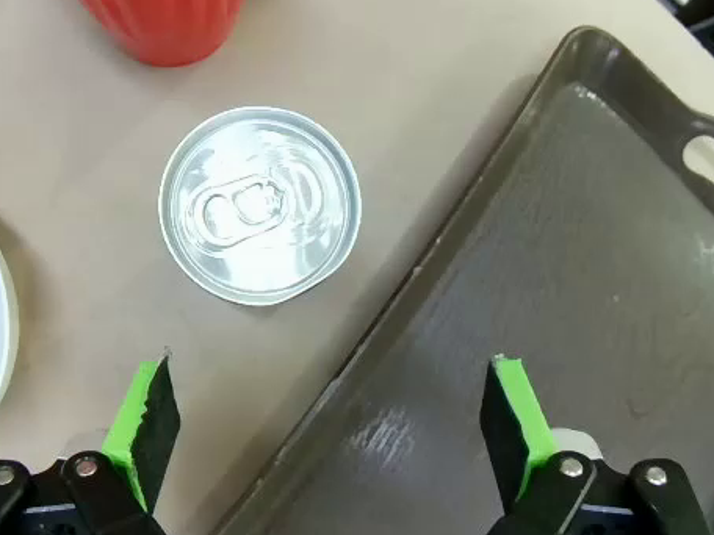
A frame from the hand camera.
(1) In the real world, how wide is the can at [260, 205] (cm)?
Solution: 5.0 cm
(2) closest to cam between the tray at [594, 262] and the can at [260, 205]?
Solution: The can
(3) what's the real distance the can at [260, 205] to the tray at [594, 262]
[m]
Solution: 0.202 m
